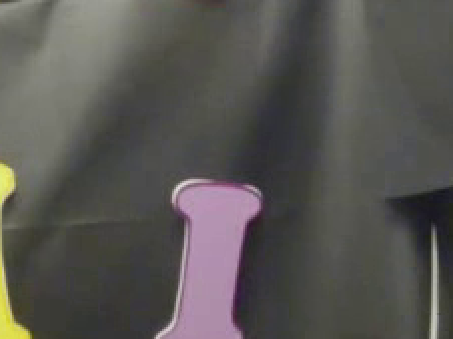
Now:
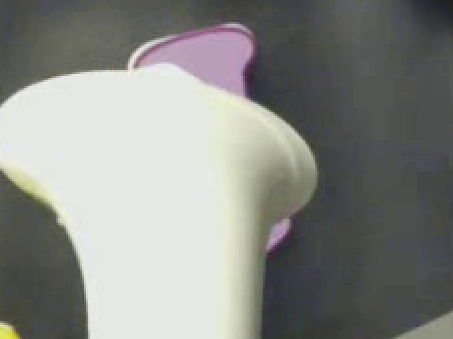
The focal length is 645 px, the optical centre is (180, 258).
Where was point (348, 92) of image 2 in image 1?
[316, 263]
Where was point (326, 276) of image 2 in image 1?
out of view
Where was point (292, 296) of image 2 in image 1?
out of view
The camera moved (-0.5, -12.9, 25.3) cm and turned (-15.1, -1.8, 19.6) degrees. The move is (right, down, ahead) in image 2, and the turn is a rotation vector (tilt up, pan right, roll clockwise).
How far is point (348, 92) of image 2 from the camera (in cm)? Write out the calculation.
Same point in image 1: (316, 263)
Lens distortion: too large to triangulate
Depth ~ 62.0 cm
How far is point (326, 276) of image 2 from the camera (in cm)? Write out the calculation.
Same point in image 1: out of view, so can't triangulate
Depth ~ 67.0 cm
